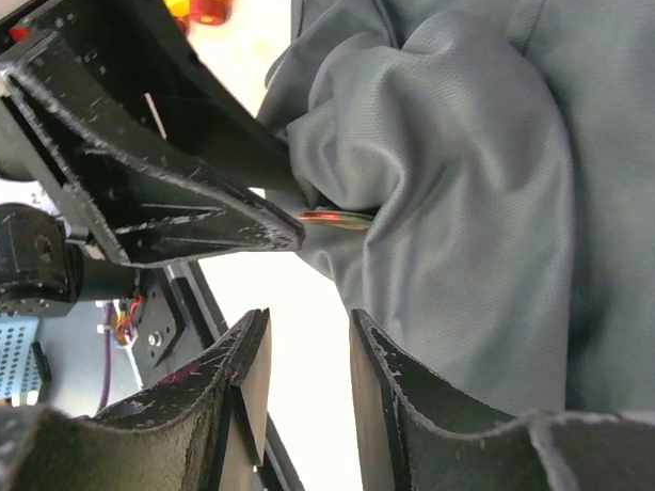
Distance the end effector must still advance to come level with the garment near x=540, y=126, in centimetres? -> approximately 5.2 cm
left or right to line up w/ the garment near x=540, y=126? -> right
